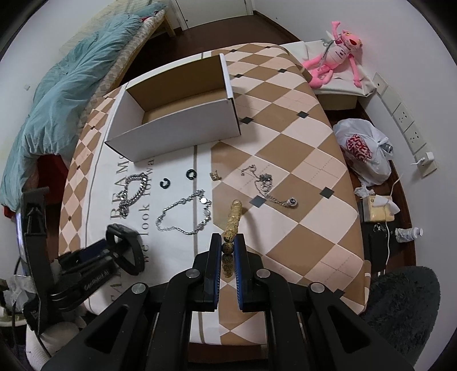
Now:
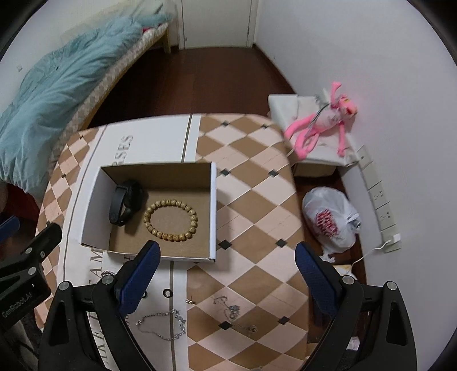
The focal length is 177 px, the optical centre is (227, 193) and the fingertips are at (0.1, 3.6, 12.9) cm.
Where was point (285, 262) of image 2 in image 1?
[311, 129]
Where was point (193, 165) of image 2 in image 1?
[205, 61]
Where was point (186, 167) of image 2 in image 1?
[199, 65]
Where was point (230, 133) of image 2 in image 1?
[239, 54]
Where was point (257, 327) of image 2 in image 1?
[296, 200]
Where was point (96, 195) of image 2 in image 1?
[122, 107]
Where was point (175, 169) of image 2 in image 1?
[190, 70]
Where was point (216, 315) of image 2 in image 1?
[246, 189]
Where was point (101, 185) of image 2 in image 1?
[126, 101]
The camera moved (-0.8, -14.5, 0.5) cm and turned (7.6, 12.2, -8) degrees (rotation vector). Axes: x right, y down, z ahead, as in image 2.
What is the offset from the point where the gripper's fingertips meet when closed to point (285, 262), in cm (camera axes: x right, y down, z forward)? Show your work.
Match in image 1: (311, 129)
Lens distortion: too large to triangulate
Estimated depth ≈ 23.6 cm
Right of the camera ≈ 8.6 cm
Down from the camera ≈ 10.0 cm
From the fingertips = (right, down, depth) − fingertips = (8.6, 10.0, 23.6) − (0.1, 3.6, 12.9) = (8.5, 6.4, 10.7) cm
Between the fingers? no
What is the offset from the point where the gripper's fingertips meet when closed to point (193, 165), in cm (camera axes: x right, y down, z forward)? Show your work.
Match in image 1: (205, 61)
Lens distortion: too large to triangulate
Estimated depth ≈ 22.6 cm
Right of the camera = (x − centre x) × depth ÷ focal length = (193 − 227) × 22.6 ÷ 177 = -4.3 cm
Down from the camera = (y − centre y) × depth ÷ focal length = (165 − 193) × 22.6 ÷ 177 = -3.6 cm
From the fingertips = (right, down, depth) − fingertips = (-4.3, -3.6, 22.6) − (0.1, 3.6, 12.9) = (-4.4, -7.2, 9.7) cm
Between the fingers? no
